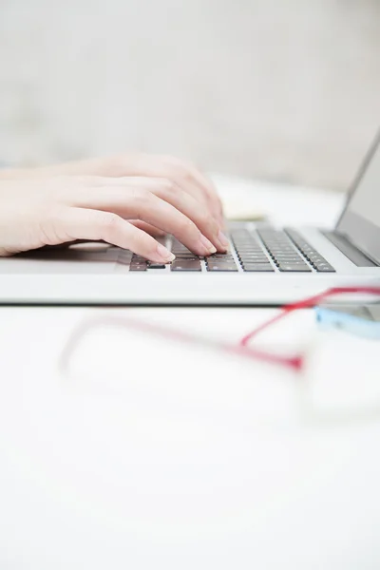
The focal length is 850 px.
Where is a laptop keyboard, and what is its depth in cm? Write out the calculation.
Position in the image: (247, 255)
Endpoints: (129, 260), (317, 253)
Size in the image = √((317 - 129)² + (260 - 253)²) = 188 px
Physical size ≈ 10.6 cm
Depth = focal length × physical size / size in the image = 850 × 10.6 / 188 = 47.9 cm
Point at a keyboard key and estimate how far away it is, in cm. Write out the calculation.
Position in the image: (294, 268)
Endpoints: (278, 267), (310, 268)
Size in the image = √((310 - 278)² + (268 - 267)²) = 32 px
Physical size ≈ 1.7 cm
Depth = focal length × physical size / size in the image = 850 × 1.7 / 32 = 45.2 cm
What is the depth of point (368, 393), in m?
0.344
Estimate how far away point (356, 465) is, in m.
0.310
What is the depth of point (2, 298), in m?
0.417
